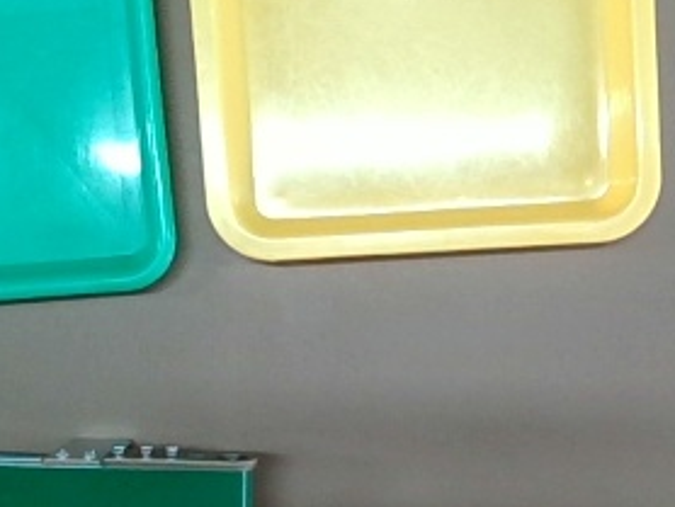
Checking: how far is point <120, 326> from my camera right now? Roughly is fine. Say it as you would aloud.

Fifty-eight centimetres

Along the viewing direction, how far away is point <377, 132>? Roughly is fine. Say it as you would aloud.

Fifty-eight centimetres

For this image, is point <54, 202> less than 30 centimetres away from the camera?

No

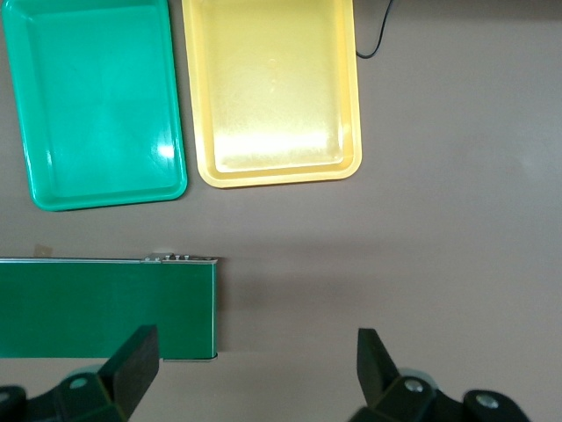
Checking: how far is point <407, 22> from my camera right now? Roughly is fine. Say it as you would aloud.

Fifty-six centimetres

Along the viewing direction, how far away is point <486, 376>? Roughly is fine. Say it as you would aloud.

Sixty-one centimetres

For this image, is point <20, 166> less than 100 centimetres away from the camera?

Yes

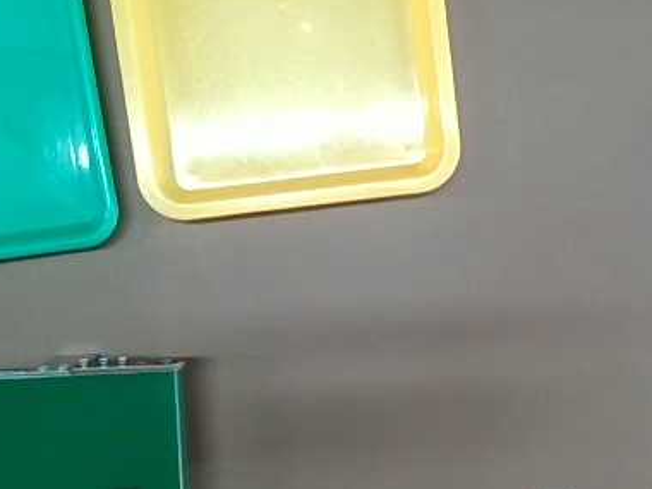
Checking: how far is point <187, 249> from my camera right now? Roughly is fine. Say it as you would aloud.

Fifty-eight centimetres

Along the viewing direction, how far away is point <314, 359>? Roughly is fine. Say it as you would aloud.

Fifty-eight centimetres

For this image, is point <218, 275> less than 80 centimetres away from the camera?

Yes

